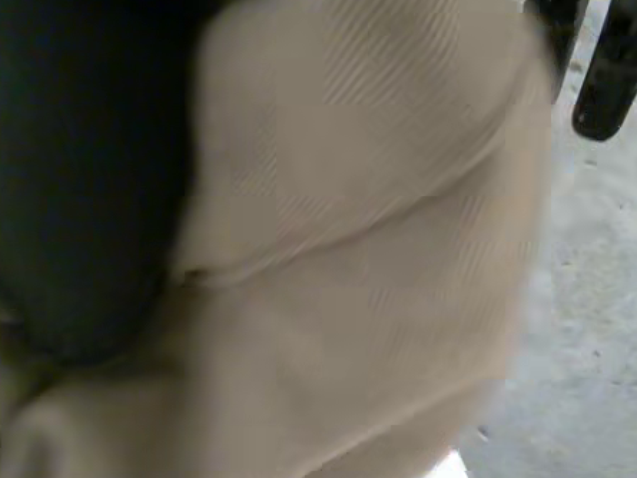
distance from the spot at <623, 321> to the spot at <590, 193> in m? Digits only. 0.128
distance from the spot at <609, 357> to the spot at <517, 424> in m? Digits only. 0.108
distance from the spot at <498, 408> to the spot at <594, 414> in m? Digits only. 0.098
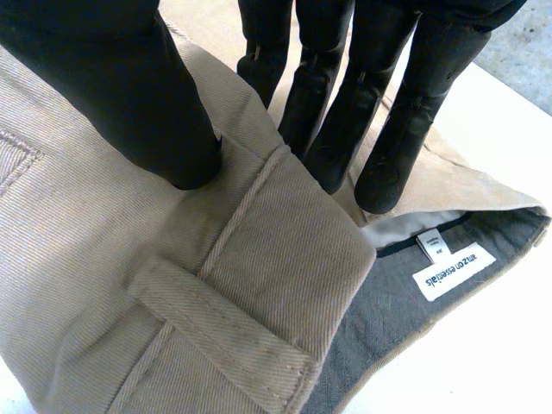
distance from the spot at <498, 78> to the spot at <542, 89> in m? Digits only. 0.066
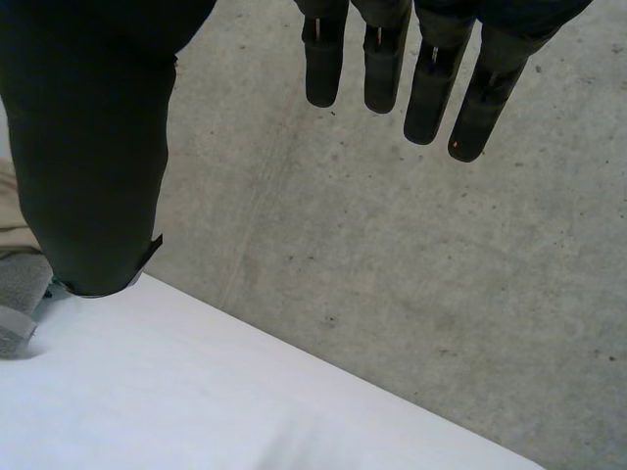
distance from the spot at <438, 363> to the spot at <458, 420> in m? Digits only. 0.104
